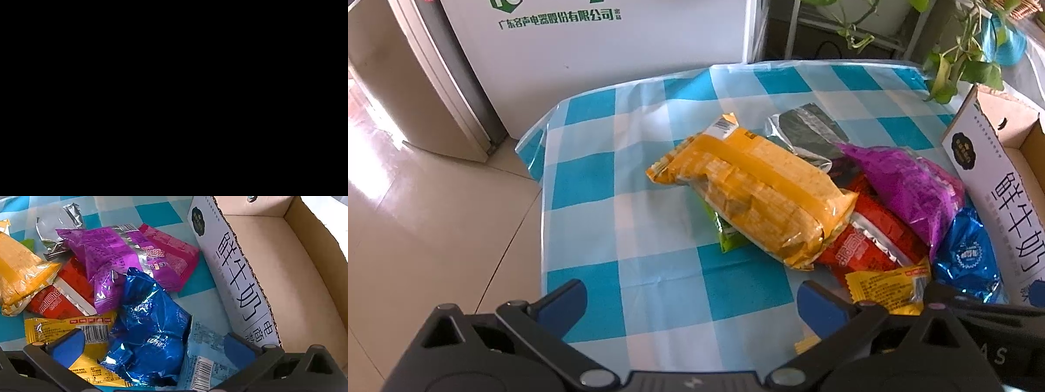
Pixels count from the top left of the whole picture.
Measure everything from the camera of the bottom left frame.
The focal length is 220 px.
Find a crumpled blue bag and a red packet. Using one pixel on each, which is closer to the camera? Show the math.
Crumpled blue bag: pixel (153, 332), depth ≈ 15.2 cm
Red packet: pixel (59, 299), depth ≈ 18.6 cm
Depths: 15.2 < 18.6
Closer to the camera: crumpled blue bag
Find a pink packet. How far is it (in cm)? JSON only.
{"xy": [173, 255], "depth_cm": 24.6}
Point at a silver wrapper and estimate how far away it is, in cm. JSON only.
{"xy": [55, 223], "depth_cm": 24.6}
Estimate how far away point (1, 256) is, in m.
0.174
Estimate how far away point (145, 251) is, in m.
0.205
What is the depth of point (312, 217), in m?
0.273
